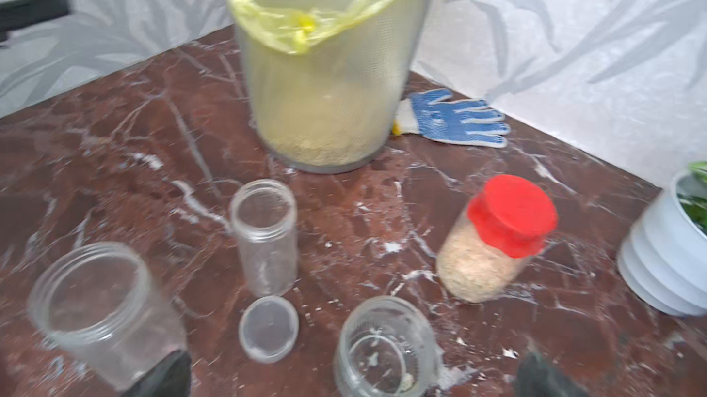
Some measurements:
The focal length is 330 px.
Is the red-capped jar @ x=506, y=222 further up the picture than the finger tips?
Yes.
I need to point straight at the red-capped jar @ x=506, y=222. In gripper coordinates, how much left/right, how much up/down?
Right: 12.9 centimetres, then down: 6.7 centimetres.
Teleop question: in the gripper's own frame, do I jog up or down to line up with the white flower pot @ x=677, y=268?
Down.
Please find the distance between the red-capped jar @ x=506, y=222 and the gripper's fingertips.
22.5 centimetres.
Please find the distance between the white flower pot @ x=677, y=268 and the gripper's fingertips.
41.8 centimetres.
